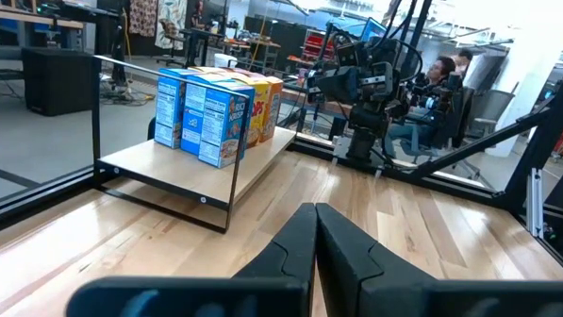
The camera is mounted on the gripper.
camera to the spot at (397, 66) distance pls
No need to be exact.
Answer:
65 centimeters.
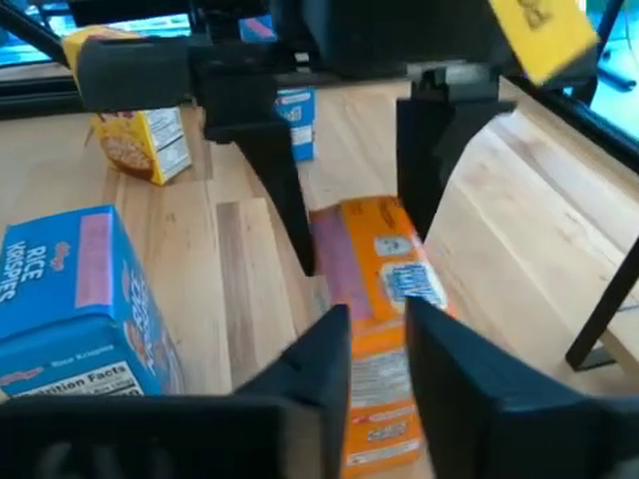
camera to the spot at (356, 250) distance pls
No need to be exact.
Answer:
16 centimeters.
